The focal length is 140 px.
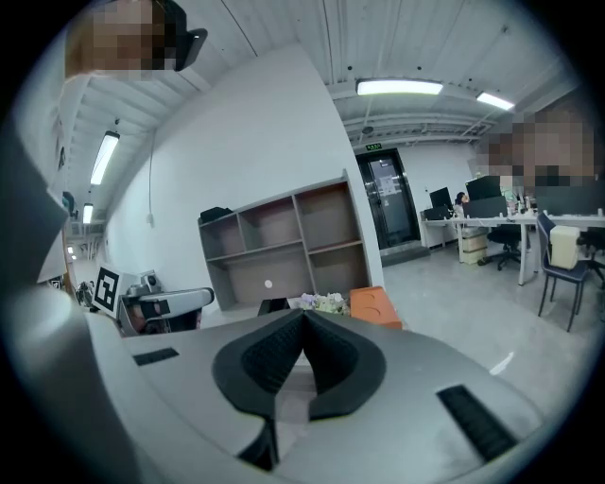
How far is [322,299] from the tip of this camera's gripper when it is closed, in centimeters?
48.8

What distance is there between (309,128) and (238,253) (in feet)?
2.696

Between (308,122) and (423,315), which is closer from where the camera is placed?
(308,122)

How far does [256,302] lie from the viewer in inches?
33.24

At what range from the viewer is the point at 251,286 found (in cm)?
86.0

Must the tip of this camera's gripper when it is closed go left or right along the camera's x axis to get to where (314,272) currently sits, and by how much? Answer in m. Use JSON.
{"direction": "right", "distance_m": 0.057}

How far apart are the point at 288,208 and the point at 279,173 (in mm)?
214

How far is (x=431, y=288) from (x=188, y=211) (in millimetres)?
2830

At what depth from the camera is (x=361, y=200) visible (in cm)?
69.0

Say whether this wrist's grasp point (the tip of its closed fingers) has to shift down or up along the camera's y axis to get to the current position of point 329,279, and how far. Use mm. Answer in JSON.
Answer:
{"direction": "down", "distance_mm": 174}

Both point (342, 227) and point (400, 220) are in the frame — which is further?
point (400, 220)

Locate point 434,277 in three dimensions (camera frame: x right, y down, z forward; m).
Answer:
(2.015, 0.613, 1.704)

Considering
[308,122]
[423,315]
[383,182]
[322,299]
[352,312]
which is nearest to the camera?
[352,312]

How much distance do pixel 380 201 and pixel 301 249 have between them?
3147 mm

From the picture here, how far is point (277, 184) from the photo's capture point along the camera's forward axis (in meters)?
0.776

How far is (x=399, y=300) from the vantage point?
156.2 centimetres

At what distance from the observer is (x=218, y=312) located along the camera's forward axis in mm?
770

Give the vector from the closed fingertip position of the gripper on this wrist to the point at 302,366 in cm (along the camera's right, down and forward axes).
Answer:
(0.0, 37.2, 27.0)

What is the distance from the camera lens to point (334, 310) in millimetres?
494

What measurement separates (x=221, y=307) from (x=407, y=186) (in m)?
4.030

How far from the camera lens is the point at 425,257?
8.379ft

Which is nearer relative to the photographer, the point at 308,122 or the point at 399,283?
the point at 308,122

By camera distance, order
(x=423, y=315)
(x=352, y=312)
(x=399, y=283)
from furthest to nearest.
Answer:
(x=399, y=283) > (x=423, y=315) > (x=352, y=312)

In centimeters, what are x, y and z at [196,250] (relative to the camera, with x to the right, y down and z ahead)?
(-82.6, 10.0, 93.7)

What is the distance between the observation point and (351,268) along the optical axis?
72.7 cm

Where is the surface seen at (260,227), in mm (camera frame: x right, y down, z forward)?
(-258, -63, 820)

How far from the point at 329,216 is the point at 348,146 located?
402 millimetres
